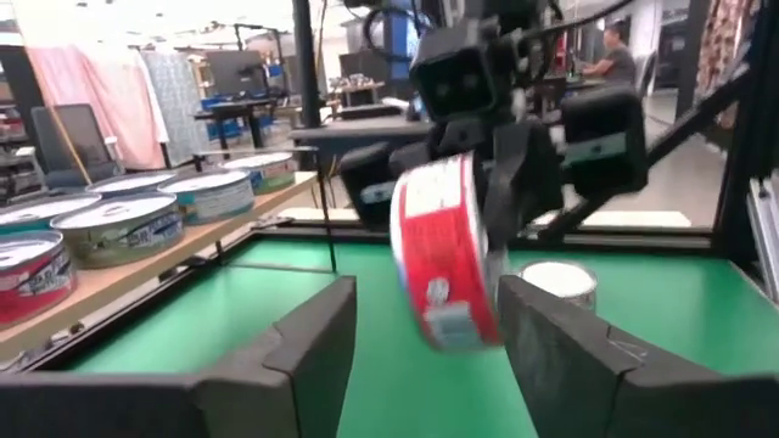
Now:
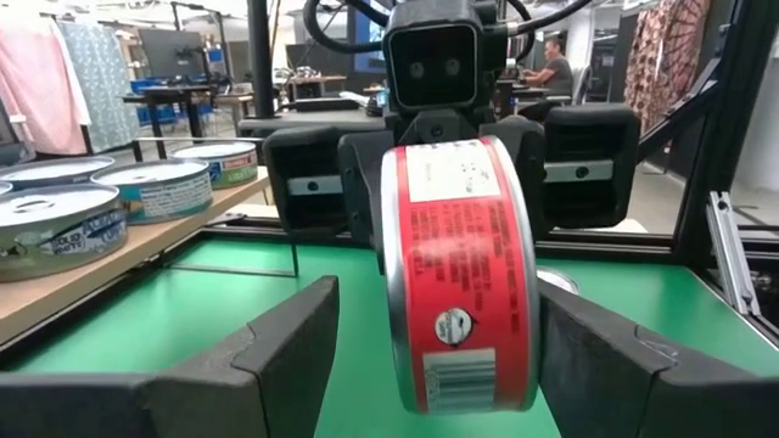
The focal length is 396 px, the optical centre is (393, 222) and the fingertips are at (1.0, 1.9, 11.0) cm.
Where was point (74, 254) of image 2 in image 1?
[143, 247]
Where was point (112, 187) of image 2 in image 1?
[172, 194]
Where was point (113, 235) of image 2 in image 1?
[172, 232]
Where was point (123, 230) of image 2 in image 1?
[180, 228]
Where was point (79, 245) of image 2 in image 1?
[147, 240]
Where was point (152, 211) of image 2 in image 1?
[204, 213]
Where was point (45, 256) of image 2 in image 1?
[122, 248]
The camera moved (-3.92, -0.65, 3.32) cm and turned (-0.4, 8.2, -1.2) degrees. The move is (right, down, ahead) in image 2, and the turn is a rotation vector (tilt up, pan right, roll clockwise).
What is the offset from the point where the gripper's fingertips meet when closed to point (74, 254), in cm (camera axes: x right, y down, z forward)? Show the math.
In image 1: (143, 247)
Lens distortion: small
Without the rotation = (143, 247) rotated by (0.4, -8.2, 1.2) degrees = (55, 240)
Disparity in x = 55 - 74 = -19 px
Pixels from centre = 55 - 393 = -338 px
Depth = (focal length * move right - pixels from centre * move ahead) / disparity = (396 * (-3.92) - (-338) * 3.32) / (-19) = (-1552.32 - (-1122.16)) / (-19) = -430.16 / (-19) = 22.6 cm
Right of the camera ≈ -18.4 cm
Down from the camera ≈ 1.9 cm
Offset = (right, down, depth) - fingertips = (-18.4, 1.9, 22.6) - (1.0, 1.9, 11.0) = (-19.4, 0.0, 11.6) cm
Between the fingers? no
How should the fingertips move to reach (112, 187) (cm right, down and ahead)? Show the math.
In image 1: (172, 194)
Lens distortion: small
Without the rotation = (172, 194) rotated by (0.4, -8.2, 1.2) degrees = (91, 183)
Disparity in x = 91 - 112 = -21 px
Pixels from centre = 91 - 393 = -302 px
Depth = (focal length * move right - pixels from centre * move ahead) / disparity = (396 * (-3.92) - (-302) * 3.32) / (-21) = (-1552.32 - (-1002.64)) / (-21) = -549.68 / (-21) = 26.2 cm
Right of the camera ≈ -18.8 cm
Down from the camera ≈ -2.3 cm
Offset = (right, down, depth) - fingertips = (-18.8, -2.3, 26.2) - (1.0, 1.9, 11.0) = (-19.8, -4.2, 15.2) cm
Between the fingers? no
